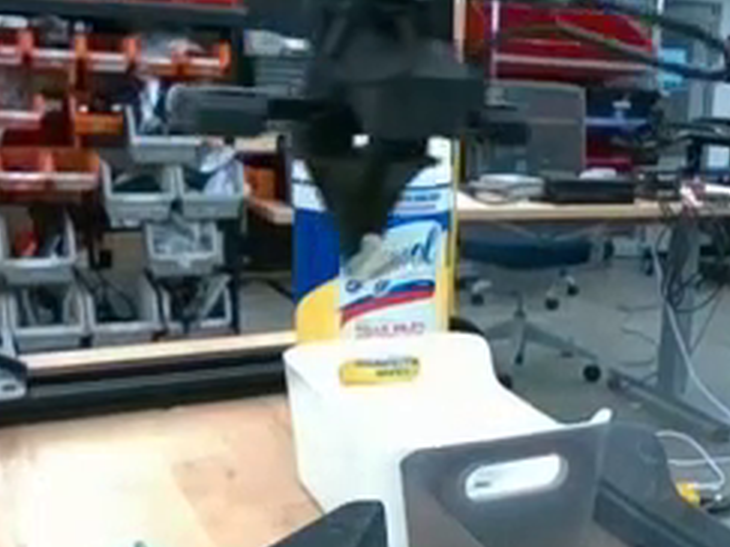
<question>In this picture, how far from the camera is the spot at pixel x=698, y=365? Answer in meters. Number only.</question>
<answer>3.488</answer>
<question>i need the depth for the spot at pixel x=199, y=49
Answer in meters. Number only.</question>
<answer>2.389</answer>
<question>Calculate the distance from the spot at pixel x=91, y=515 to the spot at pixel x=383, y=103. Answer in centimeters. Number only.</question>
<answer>29.5</answer>
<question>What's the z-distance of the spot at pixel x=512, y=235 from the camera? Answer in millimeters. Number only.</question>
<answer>3174</answer>
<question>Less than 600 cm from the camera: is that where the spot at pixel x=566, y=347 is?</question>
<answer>Yep.</answer>
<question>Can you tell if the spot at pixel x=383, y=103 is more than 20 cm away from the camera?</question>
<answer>Yep.</answer>
